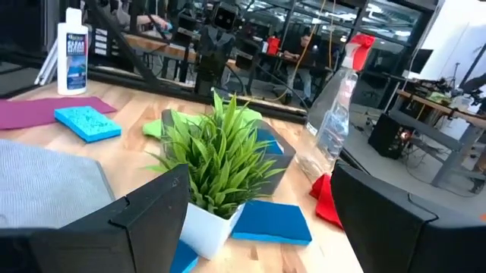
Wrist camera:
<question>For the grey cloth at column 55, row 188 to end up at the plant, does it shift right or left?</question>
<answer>right</answer>
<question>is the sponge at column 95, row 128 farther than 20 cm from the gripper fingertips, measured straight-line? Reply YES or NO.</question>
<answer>YES</answer>
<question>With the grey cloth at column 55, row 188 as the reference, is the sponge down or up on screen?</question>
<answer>up</answer>
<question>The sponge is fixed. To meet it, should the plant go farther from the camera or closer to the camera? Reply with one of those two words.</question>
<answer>farther</answer>
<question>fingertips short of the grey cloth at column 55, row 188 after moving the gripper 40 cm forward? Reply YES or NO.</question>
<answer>NO</answer>
